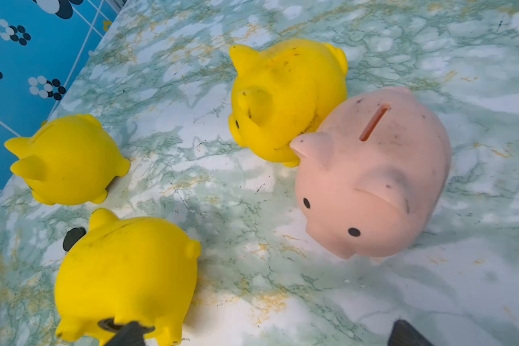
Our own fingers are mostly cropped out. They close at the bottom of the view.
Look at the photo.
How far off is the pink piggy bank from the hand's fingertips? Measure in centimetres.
~10.9 cm.
